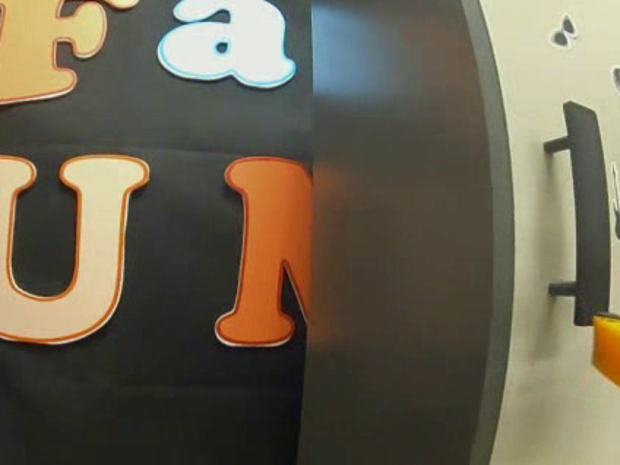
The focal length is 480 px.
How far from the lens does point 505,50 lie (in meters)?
0.269

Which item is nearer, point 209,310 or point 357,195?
point 357,195

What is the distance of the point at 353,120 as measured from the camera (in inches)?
18.11

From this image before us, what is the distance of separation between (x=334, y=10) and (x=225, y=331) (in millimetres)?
499

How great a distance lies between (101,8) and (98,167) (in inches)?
13.28

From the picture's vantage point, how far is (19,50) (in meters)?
0.589

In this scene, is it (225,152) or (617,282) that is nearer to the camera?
(617,282)

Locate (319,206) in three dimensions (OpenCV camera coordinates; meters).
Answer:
(0.012, -0.034, 0.547)

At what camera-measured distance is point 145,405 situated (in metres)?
0.583

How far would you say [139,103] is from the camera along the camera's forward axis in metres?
0.640

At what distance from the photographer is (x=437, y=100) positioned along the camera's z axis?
1.023ft

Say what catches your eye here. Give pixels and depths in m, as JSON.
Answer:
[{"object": "cabinet door", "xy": [616, 182], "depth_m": 0.285}]

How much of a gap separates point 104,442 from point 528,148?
654 millimetres

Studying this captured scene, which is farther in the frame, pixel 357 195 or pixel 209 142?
pixel 209 142

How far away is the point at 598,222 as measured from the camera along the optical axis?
9.78 inches

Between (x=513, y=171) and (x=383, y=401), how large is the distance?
22.5 centimetres

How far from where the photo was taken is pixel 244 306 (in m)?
0.638

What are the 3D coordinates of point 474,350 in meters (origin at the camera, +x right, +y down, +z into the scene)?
(0.099, 0.075, 0.257)
